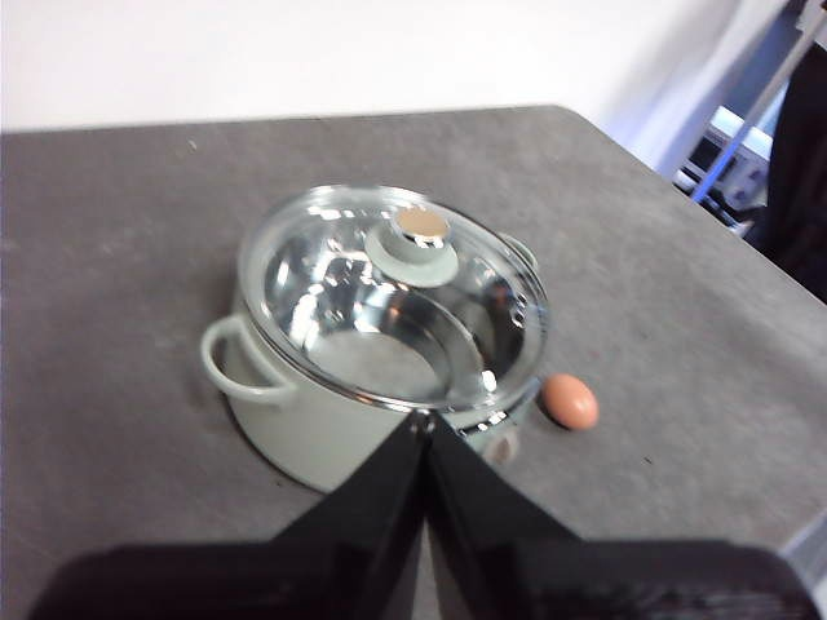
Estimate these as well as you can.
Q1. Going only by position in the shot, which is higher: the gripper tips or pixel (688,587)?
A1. the gripper tips

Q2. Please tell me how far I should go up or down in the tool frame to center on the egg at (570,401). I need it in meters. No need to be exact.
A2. down by 0.20

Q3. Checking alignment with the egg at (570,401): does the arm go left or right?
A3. right

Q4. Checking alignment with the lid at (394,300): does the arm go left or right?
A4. left

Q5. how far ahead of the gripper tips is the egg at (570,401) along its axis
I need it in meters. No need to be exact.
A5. 0.37

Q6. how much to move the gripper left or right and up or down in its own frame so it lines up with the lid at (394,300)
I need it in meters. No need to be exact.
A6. left by 0.03 / down by 0.12

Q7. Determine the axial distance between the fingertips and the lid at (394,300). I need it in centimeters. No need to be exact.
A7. 41

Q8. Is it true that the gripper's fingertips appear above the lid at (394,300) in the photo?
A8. no

